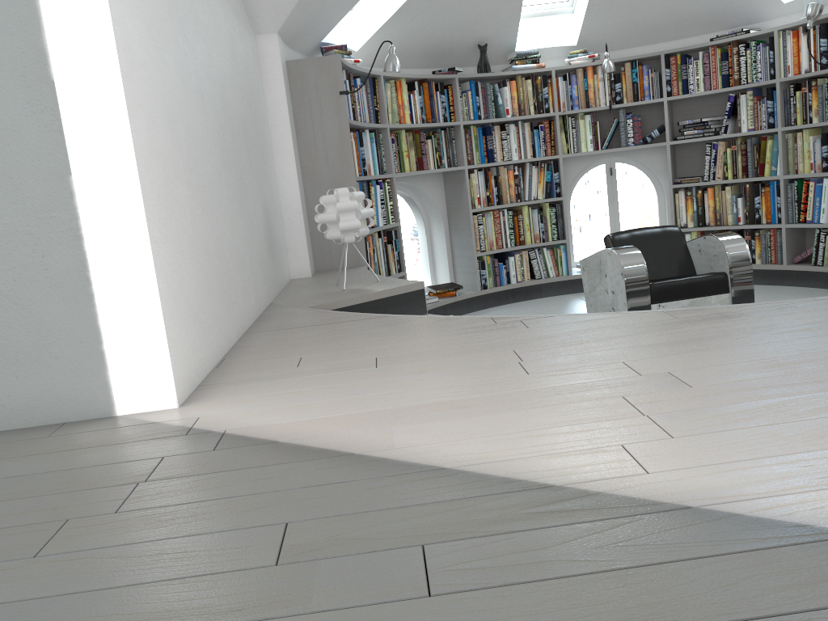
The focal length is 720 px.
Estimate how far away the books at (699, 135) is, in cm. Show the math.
Edge pixels: (673, 137), (719, 131)
True span ≈ 41.1 cm
Span in pixels = √((719 - 673)² + (137 - 131)²) = 46 px
Depth = focal length · true span / span in pixels = 720 · 41.1 / 46 = 643.3 cm
